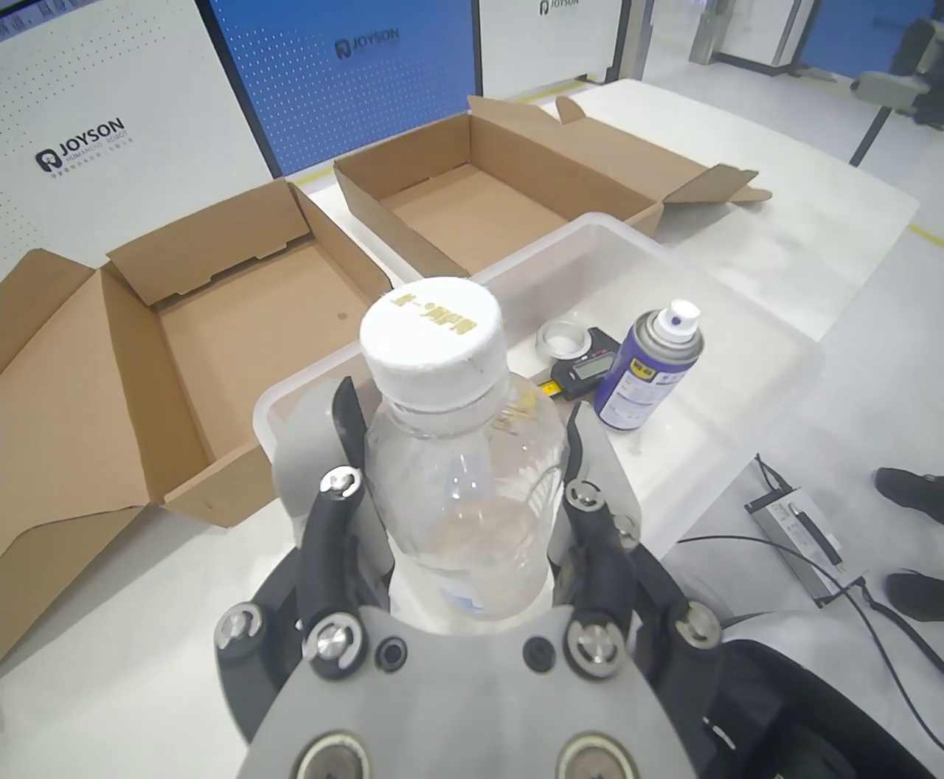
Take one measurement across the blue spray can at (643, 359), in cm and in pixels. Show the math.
True size ~ 4.3 cm
Opposite edges: (622, 341), (675, 386)
Size in pixels = sqrt((675 - 622)**2 + (386 - 341)**2) = 70 px
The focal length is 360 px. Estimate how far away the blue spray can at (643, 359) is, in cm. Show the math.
Depth = focal length * true size / size in pixels = 360 * 4.3 / 70 = 22.1 cm
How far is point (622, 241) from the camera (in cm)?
26.7
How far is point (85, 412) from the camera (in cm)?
25.2
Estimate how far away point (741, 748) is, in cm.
50.9
